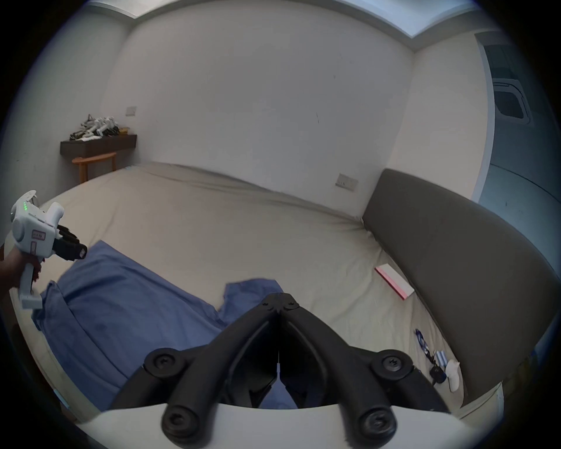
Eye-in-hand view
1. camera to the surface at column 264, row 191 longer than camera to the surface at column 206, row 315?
Yep.
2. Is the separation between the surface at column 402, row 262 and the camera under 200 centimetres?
Yep.
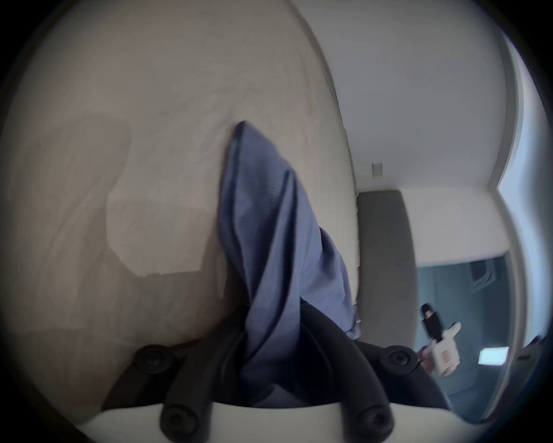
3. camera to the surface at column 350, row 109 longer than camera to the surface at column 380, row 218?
Nope.
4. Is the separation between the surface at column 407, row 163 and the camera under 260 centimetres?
Yep.
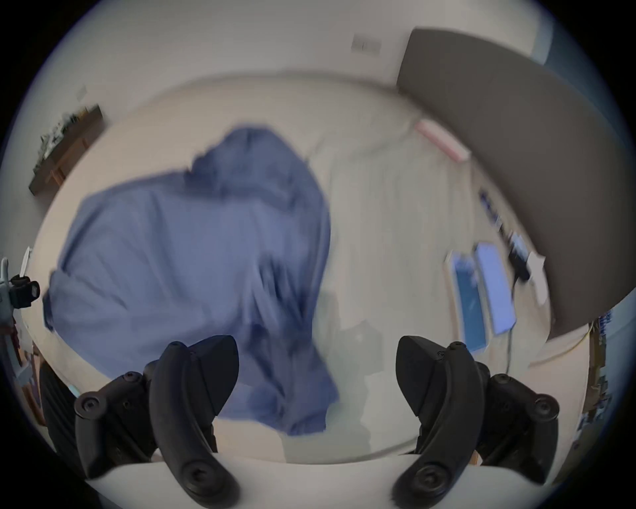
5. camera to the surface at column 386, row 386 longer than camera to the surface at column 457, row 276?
Nope.
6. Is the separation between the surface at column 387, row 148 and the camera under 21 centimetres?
Nope.
